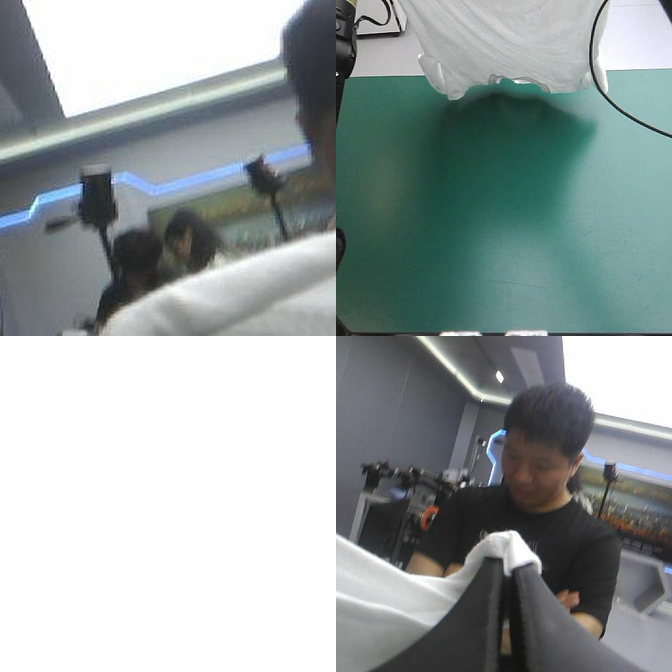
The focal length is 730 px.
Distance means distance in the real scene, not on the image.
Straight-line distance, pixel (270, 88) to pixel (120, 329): 4.6 metres.
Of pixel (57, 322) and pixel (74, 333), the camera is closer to pixel (74, 333).
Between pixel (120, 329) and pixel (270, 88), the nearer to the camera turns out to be pixel (120, 329).
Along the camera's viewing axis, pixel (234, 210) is 4.5 metres out.
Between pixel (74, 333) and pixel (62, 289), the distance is 4.5 metres.
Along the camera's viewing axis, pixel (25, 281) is 4.6 metres out.
